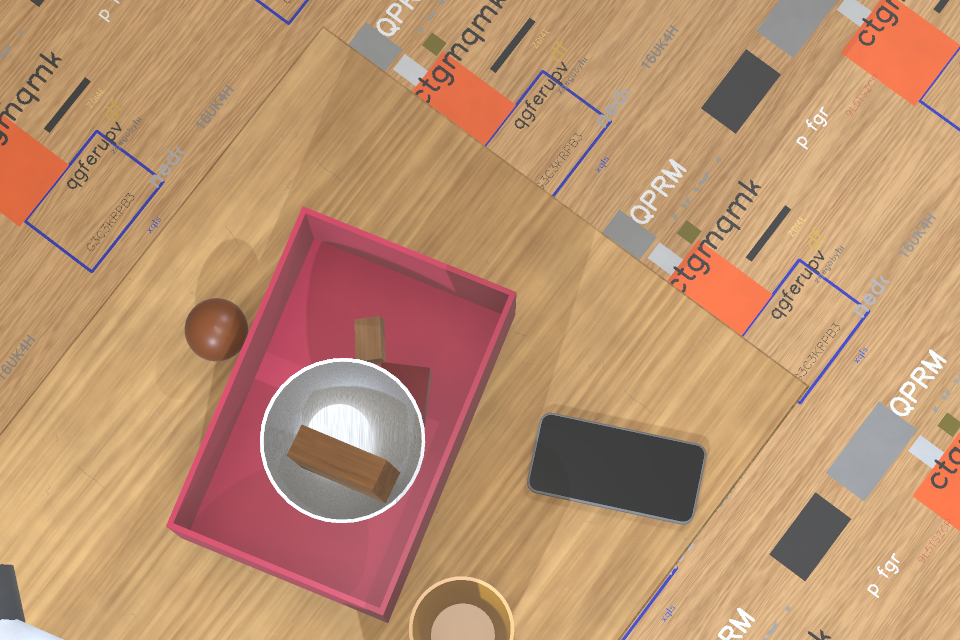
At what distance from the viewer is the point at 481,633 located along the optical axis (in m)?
2.485

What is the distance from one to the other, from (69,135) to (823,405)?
96.5cm

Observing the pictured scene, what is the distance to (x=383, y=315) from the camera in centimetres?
253.2

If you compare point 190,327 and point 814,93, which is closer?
point 190,327

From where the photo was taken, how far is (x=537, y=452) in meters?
2.507

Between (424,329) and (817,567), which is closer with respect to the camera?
(424,329)

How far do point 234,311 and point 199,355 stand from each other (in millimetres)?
51

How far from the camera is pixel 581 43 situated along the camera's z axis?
341.4cm

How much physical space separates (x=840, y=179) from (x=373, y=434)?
1.098 m

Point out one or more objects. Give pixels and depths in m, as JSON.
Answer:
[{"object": "block", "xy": [370, 339], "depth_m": 2.473}, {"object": "ball", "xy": [216, 329], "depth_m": 2.477}]

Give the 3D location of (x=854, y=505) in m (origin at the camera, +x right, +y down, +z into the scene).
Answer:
(0.444, 0.220, 3.322)

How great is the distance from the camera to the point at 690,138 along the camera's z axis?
11.137ft

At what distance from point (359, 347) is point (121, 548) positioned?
0.281 metres

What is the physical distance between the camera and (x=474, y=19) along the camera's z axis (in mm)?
3420

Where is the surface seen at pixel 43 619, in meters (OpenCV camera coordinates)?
(-0.388, 0.266, 2.493)

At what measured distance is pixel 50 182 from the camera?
339.0 centimetres

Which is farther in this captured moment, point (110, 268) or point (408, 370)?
point (110, 268)

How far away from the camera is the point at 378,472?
2386mm
